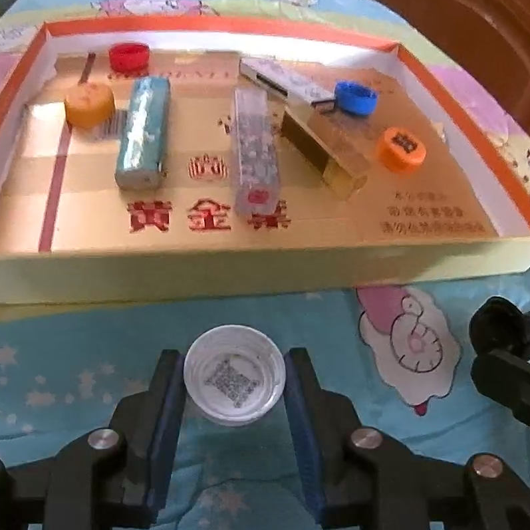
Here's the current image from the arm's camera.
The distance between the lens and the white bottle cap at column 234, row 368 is 12.7cm.
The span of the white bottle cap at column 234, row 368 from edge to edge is 3.1cm.
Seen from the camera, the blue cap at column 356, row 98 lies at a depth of 24.5cm.
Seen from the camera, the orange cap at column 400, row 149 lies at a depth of 22.5cm.
